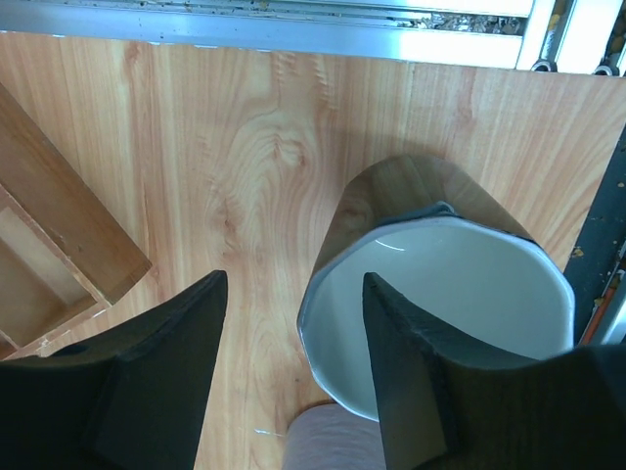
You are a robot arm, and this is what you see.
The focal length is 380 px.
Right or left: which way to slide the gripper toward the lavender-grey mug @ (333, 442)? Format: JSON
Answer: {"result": "right"}
